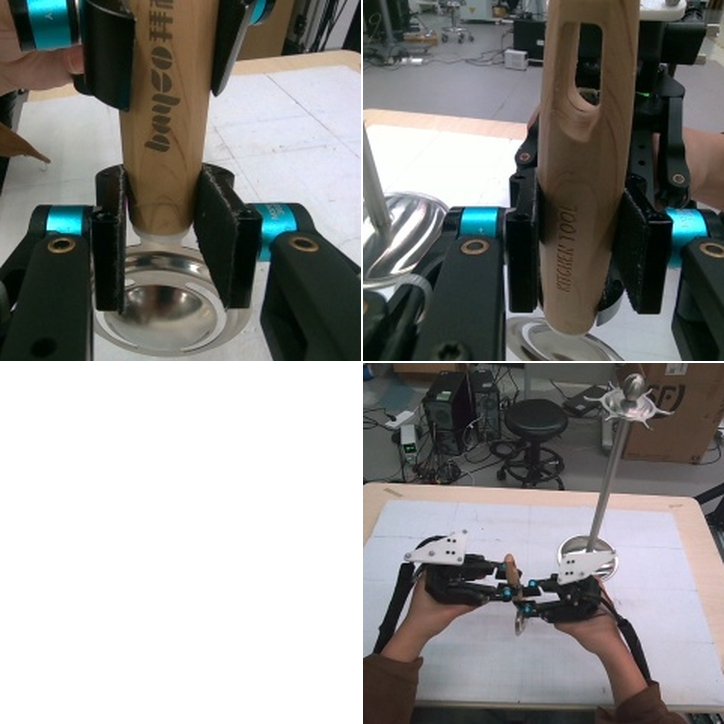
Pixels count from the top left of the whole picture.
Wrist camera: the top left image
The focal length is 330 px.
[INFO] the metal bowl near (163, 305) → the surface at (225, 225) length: 44 mm
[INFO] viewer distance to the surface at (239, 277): 76 mm
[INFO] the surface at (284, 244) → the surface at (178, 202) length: 30 mm
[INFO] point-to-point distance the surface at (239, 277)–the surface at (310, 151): 337 mm
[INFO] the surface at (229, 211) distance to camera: 74 mm
